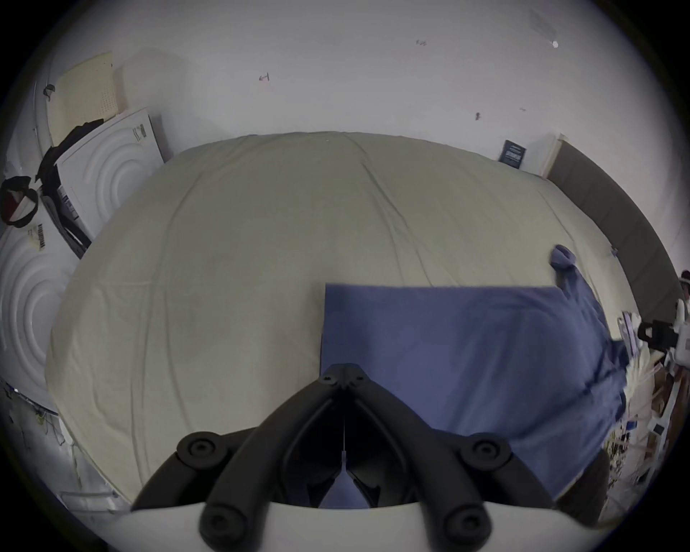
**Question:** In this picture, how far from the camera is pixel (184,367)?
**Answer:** 173mm.

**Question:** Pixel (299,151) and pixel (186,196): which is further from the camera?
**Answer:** Pixel (299,151).

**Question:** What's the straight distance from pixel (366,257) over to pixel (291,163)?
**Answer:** 389mm.

